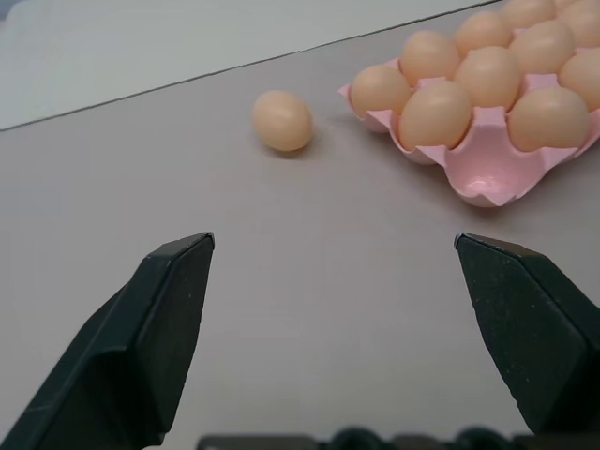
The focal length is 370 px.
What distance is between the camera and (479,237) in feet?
0.31

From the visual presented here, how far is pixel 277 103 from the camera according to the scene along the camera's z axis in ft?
0.80

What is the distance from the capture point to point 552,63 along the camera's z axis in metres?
0.22

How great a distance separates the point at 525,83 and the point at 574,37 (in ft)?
0.16

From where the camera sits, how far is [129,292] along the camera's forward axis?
6.6cm

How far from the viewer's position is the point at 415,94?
217 mm

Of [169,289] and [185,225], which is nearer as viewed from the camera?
[169,289]

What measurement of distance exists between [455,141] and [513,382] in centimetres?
16.1

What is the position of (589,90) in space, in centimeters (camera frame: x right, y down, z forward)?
(16.1, -7.6, 20.3)

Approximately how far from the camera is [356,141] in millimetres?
259

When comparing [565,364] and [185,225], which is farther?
[185,225]

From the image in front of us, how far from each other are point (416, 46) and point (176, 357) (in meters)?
0.25

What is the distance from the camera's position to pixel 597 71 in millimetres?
199

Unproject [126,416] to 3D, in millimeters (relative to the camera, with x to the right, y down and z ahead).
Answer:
(-30, 33, 63)

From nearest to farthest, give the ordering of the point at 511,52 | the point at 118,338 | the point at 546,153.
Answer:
the point at 118,338 → the point at 546,153 → the point at 511,52

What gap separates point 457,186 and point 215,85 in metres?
0.23

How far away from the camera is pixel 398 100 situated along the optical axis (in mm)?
231

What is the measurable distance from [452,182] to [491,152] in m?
0.04

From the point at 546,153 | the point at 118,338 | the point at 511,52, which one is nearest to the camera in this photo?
the point at 118,338

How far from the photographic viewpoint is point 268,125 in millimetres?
244

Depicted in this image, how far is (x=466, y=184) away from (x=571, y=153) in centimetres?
5.2

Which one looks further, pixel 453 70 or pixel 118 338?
pixel 453 70

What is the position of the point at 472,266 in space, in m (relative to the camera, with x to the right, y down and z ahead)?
(0.045, 0.010, 0.095)
